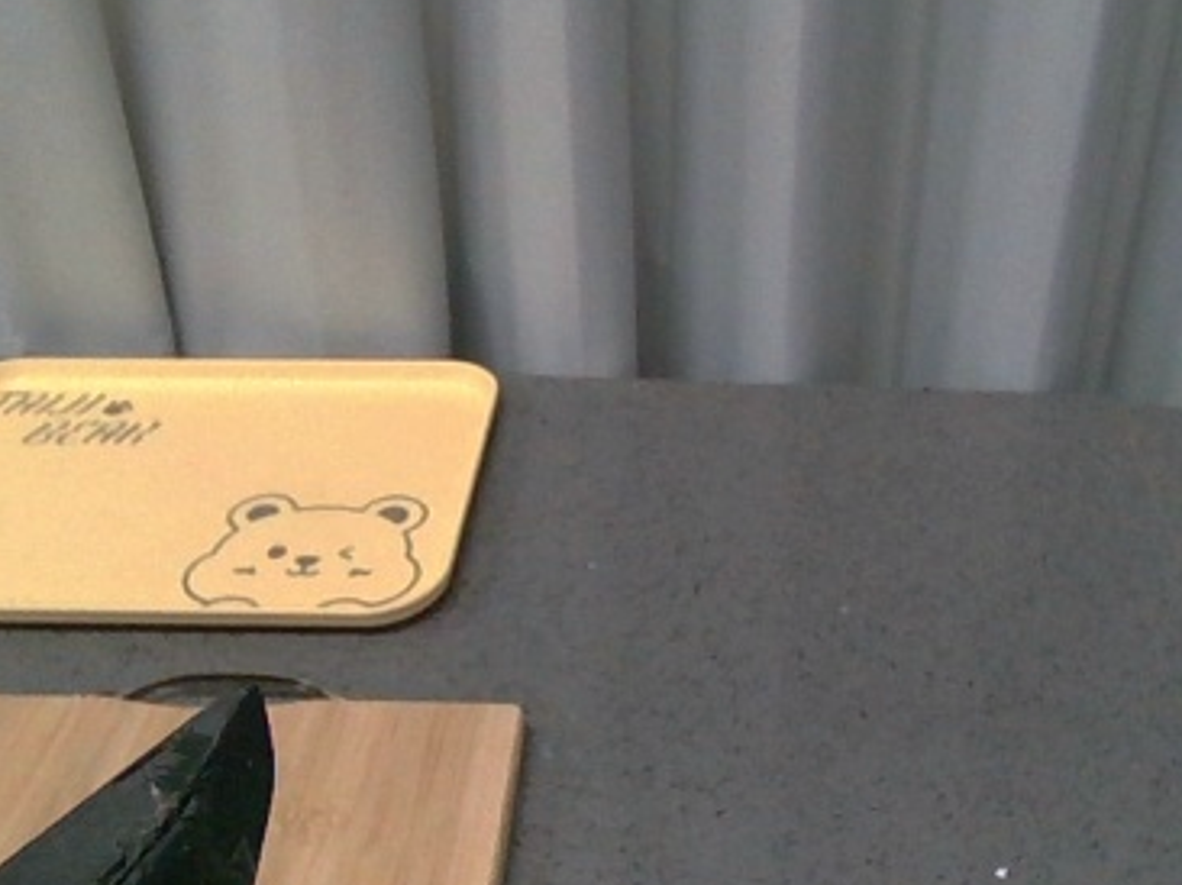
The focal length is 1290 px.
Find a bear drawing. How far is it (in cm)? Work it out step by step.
Pixel: (289, 557)
Opposite edges: (211, 552), (411, 552)
Apparent size = 411 − 211 = 200 px
Real size ≈ 9.3 cm
Depth = focal length × real size / apparent size = 1290 × 9.3 / 200 = 60.0 cm
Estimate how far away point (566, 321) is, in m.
0.728
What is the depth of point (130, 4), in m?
0.657
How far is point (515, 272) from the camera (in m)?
0.722
